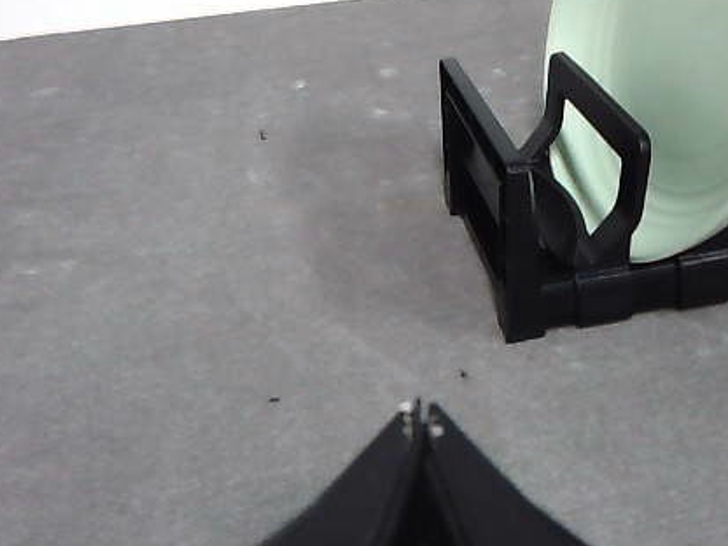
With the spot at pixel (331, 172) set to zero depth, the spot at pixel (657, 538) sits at -22.3 cm.
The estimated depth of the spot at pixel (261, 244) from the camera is 40.3 cm.
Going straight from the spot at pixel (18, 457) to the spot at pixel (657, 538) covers 22.2 cm.
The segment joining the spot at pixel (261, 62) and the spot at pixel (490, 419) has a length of 41.8 cm.
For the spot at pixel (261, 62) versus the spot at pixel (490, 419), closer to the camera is the spot at pixel (490, 419).
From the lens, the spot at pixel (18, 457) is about 29.8 cm away.
